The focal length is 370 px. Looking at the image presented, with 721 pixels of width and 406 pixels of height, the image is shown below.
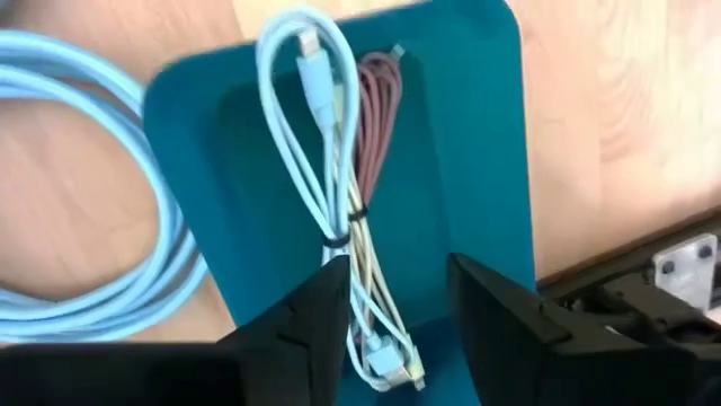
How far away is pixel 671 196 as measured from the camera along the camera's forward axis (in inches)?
10.09

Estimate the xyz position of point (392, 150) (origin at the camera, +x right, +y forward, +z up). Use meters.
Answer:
(0.016, 0.195, 0.028)

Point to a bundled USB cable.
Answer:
[337,169]

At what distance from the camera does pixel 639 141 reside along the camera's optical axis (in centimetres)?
23.4

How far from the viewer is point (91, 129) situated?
160 millimetres

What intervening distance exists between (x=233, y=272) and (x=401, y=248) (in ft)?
0.328

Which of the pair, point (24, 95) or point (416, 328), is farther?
point (416, 328)

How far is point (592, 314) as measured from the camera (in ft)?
0.752

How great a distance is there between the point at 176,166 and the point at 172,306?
3.67 inches

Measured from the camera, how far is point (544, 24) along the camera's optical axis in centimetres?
19.4

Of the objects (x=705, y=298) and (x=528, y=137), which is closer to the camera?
(x=528, y=137)

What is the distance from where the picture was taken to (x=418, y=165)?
0.201m

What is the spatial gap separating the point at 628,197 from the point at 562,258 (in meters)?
0.061

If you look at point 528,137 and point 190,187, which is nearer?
point 190,187

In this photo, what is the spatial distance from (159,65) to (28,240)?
10.5 centimetres

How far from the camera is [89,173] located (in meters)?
0.166

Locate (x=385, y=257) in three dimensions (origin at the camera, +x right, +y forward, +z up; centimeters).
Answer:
(1.4, 21.7, -3.3)

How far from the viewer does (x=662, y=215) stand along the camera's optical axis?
260 mm

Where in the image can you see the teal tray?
(473,134)
